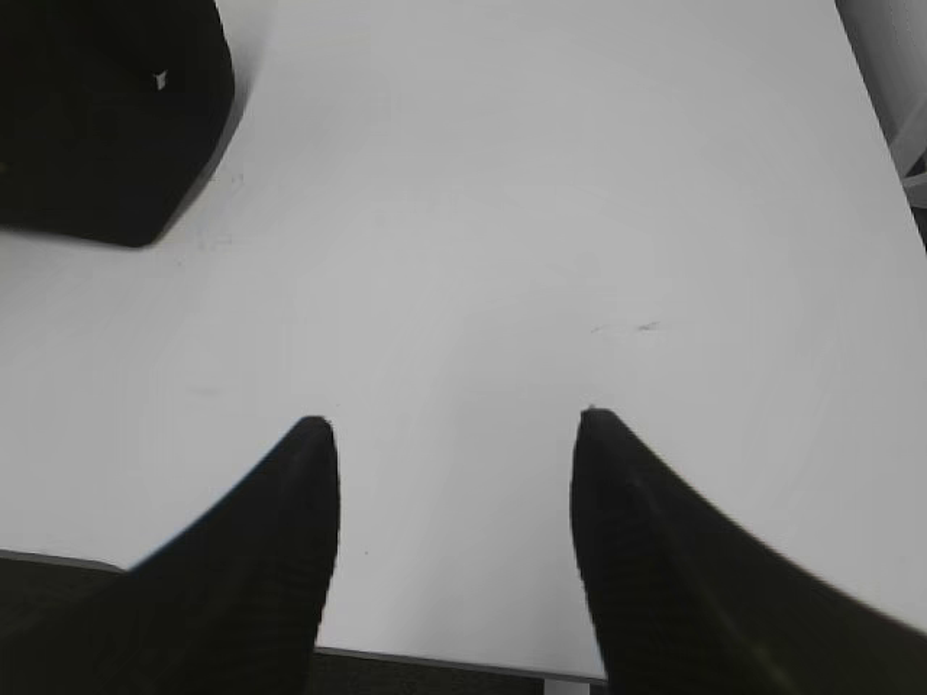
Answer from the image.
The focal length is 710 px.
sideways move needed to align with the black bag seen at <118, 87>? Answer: Left: 15.5 cm
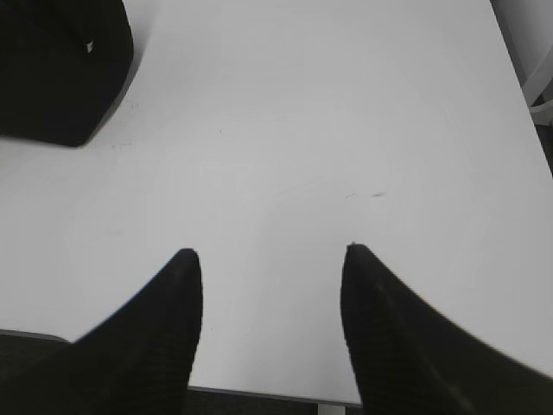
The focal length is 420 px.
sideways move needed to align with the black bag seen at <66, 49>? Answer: Left: 15.8 cm
